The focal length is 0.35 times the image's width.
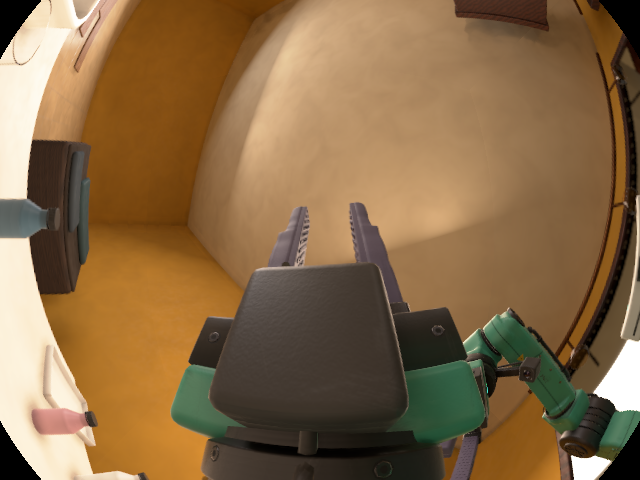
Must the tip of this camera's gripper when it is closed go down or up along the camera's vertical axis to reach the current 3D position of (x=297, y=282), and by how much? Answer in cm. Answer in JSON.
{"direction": "down", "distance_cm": 2.9}

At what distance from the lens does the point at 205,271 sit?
2.83 metres

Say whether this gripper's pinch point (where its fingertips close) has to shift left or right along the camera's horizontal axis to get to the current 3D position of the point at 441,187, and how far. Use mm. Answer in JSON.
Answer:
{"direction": "right", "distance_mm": 772}

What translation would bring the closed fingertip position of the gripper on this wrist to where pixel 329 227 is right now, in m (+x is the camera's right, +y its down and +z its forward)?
(0.072, -0.084, 1.660)

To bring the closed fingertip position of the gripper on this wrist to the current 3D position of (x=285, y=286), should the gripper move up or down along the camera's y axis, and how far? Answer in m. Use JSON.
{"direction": "down", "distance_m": 0.029}

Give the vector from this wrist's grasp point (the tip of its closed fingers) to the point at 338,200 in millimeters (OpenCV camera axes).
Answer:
(143, -300, 1603)

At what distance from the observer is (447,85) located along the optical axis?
1.14 meters

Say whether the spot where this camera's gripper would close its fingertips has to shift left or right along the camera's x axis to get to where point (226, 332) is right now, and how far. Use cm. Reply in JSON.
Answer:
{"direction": "left", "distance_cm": 3.6}

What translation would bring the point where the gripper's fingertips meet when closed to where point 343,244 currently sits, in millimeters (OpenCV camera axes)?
(178, 55, 1571)

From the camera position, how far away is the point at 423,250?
1.33 m

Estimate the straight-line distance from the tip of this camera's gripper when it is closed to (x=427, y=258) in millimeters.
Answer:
1345

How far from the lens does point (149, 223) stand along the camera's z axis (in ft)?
12.00

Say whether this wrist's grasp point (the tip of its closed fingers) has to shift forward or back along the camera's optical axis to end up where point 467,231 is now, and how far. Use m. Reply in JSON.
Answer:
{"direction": "forward", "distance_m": 0.978}

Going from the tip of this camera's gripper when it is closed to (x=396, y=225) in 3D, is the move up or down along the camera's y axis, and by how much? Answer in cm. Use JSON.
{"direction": "up", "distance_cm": 8.0}

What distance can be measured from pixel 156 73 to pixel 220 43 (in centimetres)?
153.7

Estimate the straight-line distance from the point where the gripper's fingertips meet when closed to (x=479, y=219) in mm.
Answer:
1335

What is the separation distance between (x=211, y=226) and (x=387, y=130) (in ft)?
10.08

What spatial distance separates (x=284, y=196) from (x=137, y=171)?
341.6 centimetres

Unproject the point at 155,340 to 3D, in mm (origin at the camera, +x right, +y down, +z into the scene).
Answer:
(-1395, 852, 1379)

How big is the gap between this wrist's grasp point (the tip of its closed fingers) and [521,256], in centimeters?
139.4
